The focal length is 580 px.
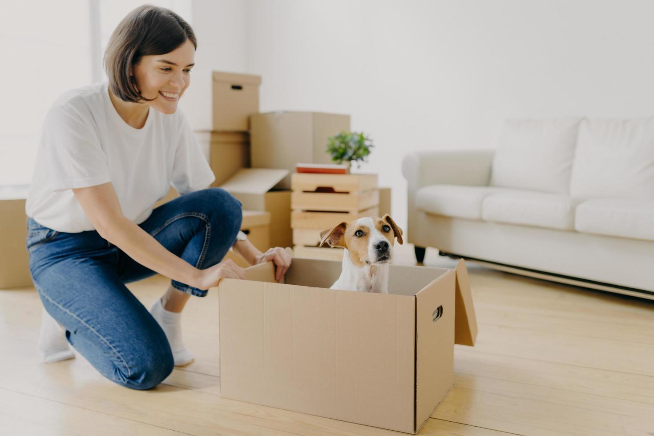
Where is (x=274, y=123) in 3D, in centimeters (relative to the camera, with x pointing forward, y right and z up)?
(357, -32, 59)

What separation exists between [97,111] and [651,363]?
171 cm

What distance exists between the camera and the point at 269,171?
3500mm

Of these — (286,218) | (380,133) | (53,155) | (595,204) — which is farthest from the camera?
(380,133)

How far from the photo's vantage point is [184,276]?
140 centimetres

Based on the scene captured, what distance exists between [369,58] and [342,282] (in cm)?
326

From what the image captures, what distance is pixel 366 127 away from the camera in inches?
178

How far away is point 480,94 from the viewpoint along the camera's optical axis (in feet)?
13.0

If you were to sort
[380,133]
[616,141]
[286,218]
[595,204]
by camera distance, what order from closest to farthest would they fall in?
[595,204], [616,141], [286,218], [380,133]

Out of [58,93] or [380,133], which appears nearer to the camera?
[58,93]

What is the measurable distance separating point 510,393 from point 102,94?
131 centimetres

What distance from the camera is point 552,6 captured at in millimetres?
3592

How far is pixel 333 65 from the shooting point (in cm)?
462

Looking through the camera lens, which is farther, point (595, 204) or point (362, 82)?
point (362, 82)

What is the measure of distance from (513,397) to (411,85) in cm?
316

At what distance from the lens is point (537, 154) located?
123 inches

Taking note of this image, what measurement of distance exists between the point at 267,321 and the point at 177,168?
0.65m

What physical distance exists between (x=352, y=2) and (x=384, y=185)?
4.70 feet

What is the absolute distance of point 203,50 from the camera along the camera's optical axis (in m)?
4.59

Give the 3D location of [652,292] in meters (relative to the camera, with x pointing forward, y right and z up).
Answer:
(2.29, 1.29, -0.30)

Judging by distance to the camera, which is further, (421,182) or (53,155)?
(421,182)

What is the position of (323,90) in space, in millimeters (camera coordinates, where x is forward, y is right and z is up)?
(4695, -27, 1036)

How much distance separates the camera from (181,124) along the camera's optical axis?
5.71ft
